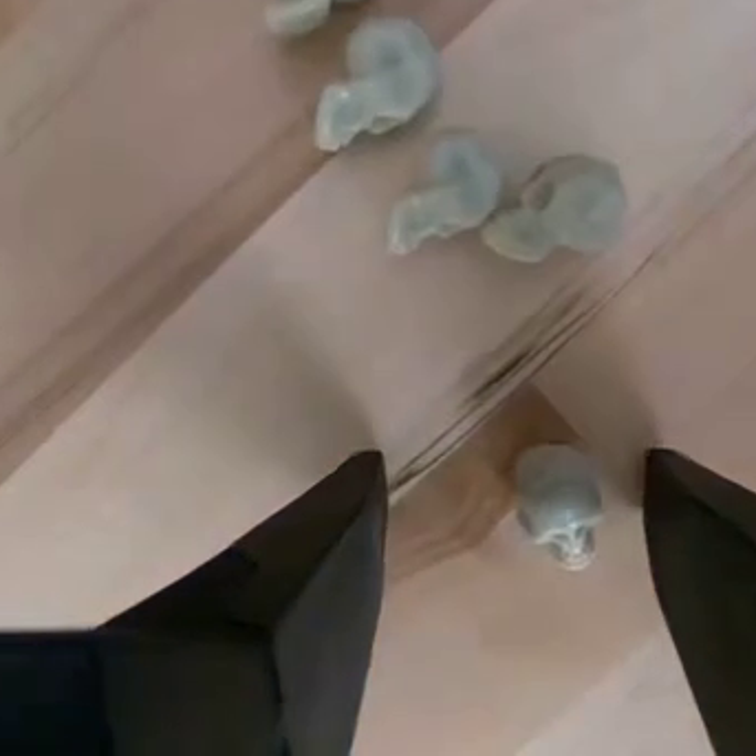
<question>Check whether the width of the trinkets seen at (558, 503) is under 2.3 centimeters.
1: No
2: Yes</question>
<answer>2</answer>
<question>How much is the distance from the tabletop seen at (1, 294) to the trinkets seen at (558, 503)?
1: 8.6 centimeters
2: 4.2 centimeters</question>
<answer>1</answer>
